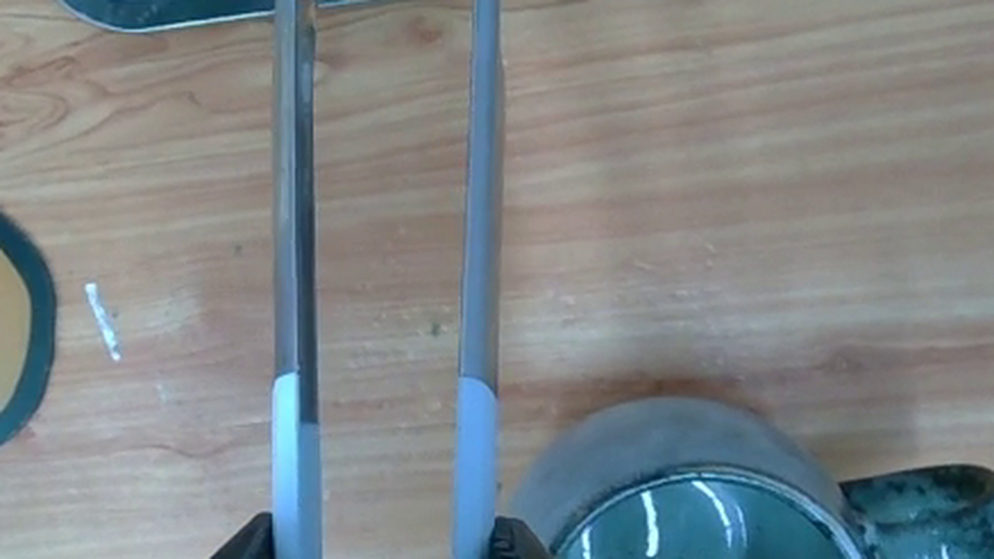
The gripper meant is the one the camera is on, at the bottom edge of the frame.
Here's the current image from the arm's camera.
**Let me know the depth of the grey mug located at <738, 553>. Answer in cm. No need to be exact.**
30 centimeters

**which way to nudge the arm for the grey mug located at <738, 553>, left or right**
right

